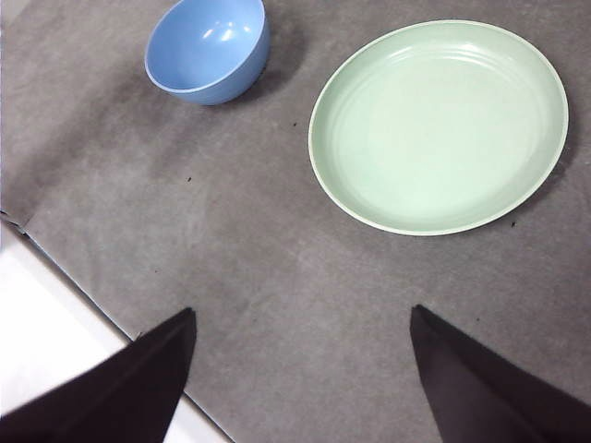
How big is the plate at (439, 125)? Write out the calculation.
Physical size ≈ 19.9 cm
Edge pixels: (309, 127), (567, 127)
Size in pixels = 567 − 309 = 258 px
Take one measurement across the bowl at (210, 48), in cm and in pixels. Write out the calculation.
Physical size ≈ 13.5 cm
Edge pixels: (145, 52), (268, 52)
Size in pixels = 268 − 145 = 123 px
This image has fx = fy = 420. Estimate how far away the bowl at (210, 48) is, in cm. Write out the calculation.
Distance from the camera = focal length × physical size ÷ size in pixels = 420 × 13.5 ÷ 123 = 46.1 cm
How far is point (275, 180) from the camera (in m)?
0.396
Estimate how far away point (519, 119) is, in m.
0.336
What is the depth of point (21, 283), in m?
0.451
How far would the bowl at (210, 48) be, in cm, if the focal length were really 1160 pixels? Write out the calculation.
Distance from the camera = focal length × physical size ÷ size in pixels = 1160 × 13.5 ÷ 123 = 127.3 cm
